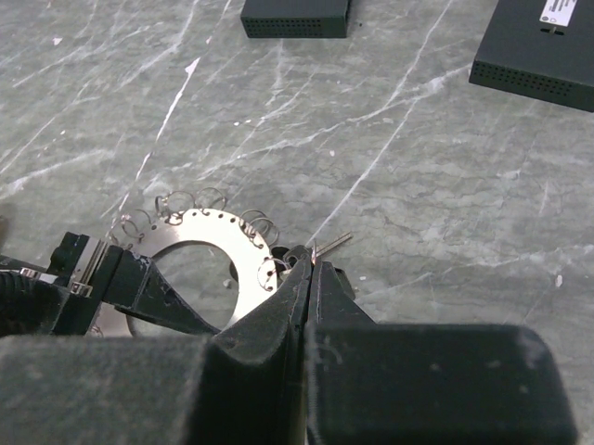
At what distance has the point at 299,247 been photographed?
29.4 centimetres

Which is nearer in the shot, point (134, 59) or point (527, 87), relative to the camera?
point (527, 87)

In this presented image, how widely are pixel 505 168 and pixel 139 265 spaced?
25.9 centimetres

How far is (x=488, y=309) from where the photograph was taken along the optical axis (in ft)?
0.828

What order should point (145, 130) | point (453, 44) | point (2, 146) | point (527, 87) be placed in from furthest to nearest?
point (2, 146) > point (145, 130) > point (453, 44) > point (527, 87)

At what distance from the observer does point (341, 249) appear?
0.955 ft

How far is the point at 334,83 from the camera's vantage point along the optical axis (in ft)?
1.171

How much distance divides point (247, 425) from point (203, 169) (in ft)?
1.029

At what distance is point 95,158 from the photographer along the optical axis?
378mm

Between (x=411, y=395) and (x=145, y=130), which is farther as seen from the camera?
(x=145, y=130)

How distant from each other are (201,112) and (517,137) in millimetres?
271

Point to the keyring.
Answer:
(208, 227)

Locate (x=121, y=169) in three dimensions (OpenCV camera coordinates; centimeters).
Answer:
(-15.3, -4.7, 36.6)

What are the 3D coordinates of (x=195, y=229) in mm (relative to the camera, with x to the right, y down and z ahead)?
(-79, 5, 322)

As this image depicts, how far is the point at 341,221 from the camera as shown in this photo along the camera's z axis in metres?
0.301

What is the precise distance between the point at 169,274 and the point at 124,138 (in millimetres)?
148

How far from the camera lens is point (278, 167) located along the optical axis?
33.2cm

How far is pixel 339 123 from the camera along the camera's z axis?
33.8 centimetres
